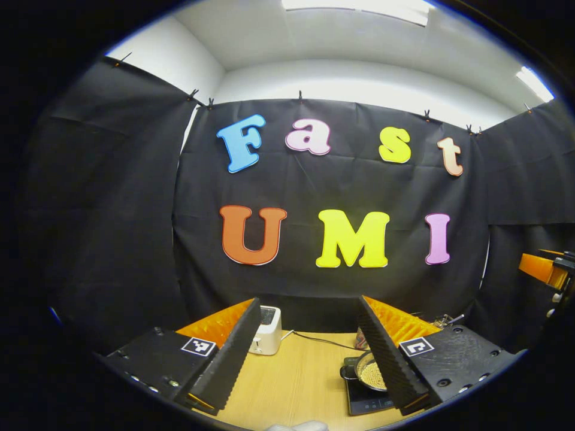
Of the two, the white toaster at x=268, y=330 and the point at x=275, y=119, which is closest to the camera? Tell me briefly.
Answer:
The white toaster at x=268, y=330.
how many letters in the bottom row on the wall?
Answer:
There are three letters in the bottom row.
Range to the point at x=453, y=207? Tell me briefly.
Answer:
Close to 77.0 centimetres.
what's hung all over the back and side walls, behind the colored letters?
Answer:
It's black fabric, hung up like a curtain.
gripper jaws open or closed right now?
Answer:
open
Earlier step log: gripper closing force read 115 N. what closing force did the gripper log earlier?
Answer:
The logged closing force was 115 N.
